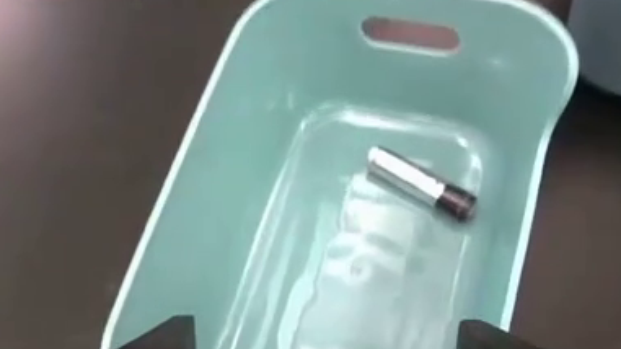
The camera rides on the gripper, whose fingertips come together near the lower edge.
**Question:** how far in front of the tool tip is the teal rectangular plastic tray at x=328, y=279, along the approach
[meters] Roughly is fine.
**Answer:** 0.08

